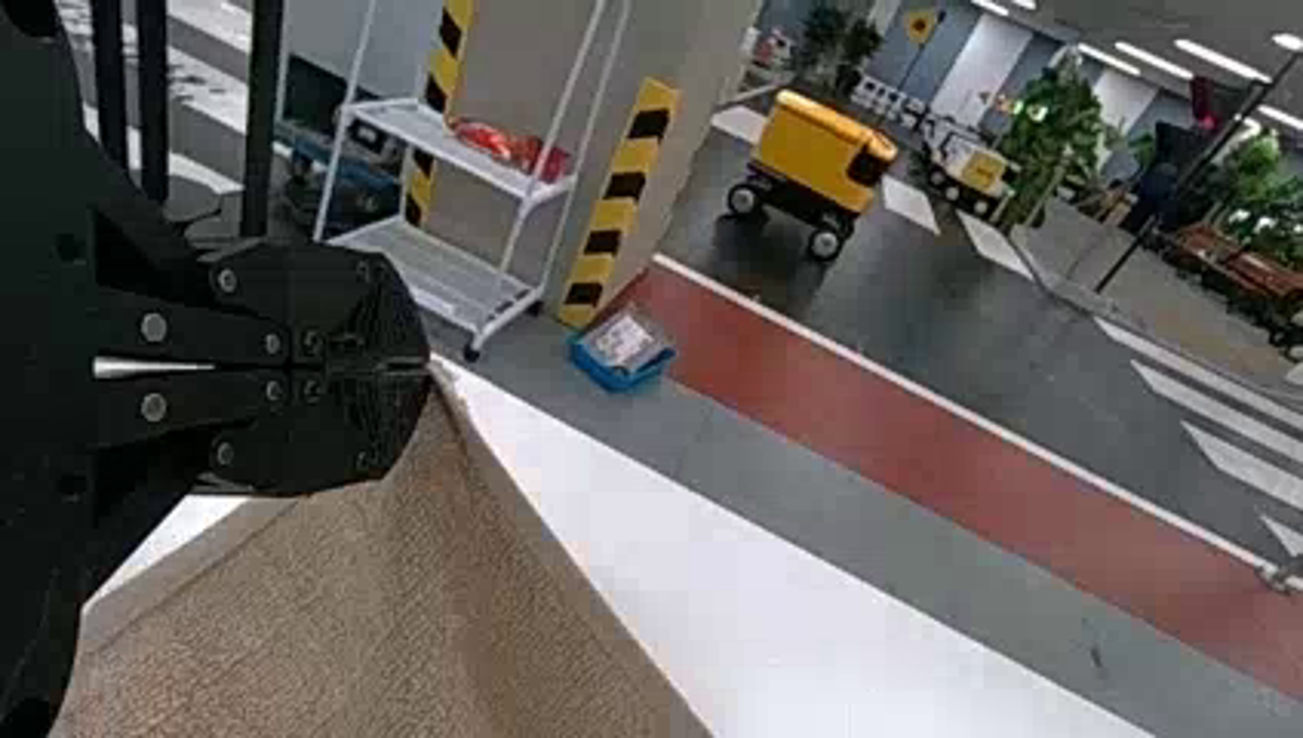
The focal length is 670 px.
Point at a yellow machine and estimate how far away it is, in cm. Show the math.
Position in the image: (822, 158)
Endpoints: (758, 150), (867, 206)
Span in pixels = sqrt((867 - 758)**2 + (206 - 150)**2) = 123 px
Physical span ~ 68.7 cm
Distance from the camera = focal length * physical span / span in pixels = 670 * 68.7 / 123 = 374.2 cm
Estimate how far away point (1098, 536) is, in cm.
237.8
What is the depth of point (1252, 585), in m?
2.52
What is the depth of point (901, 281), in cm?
423.4
